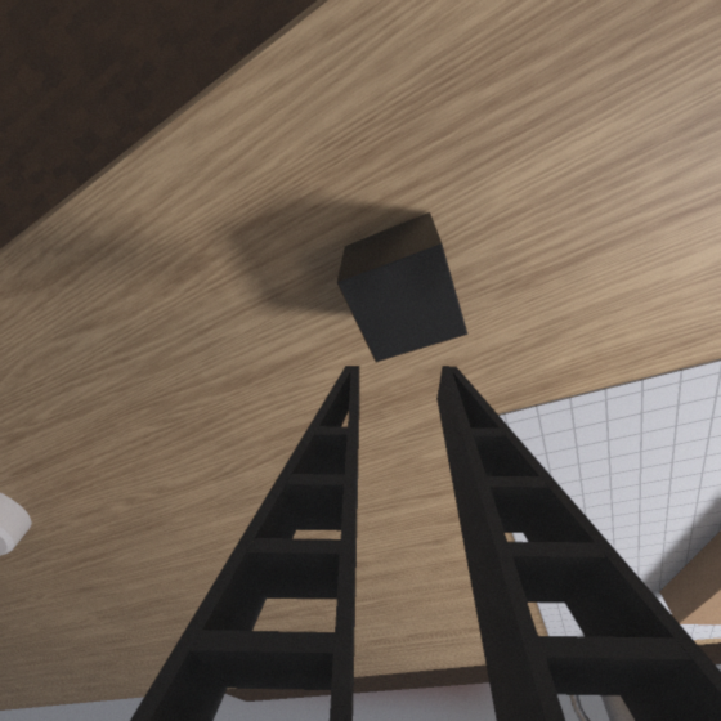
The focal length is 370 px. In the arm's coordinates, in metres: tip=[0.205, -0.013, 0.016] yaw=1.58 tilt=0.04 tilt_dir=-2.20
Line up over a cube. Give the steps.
Cube: pixel (401, 289)
Spot straight below the gripper: (395, 321)
Offset right in the picture ≈ 0.001 m
Offset up in the picture ≈ 0.013 m
Picture right, in the arm's axes = (cos(yaw), sin(yaw)) = (cos(1.58), sin(1.58)) = (-0.009, 1.000)
Picture up, in the arm's axes = (-sin(yaw), cos(yaw)) = (-1.000, -0.009)
Move = offset right × picture right + offset up × picture up = 0.001 × (-0.009, 1.000) + 0.013 × (-1.000, -0.009) = (-0.013, 0.001) m
Target = tip + move = (0.205, -0.013) + (-0.013, 0.001) = (0.192, -0.012) m
Length of the move = √((-0.013)² + 0.001²) = 0.013 m
Lined up before the move (within 0.02 m)? 0.013 < 0.02, so yes
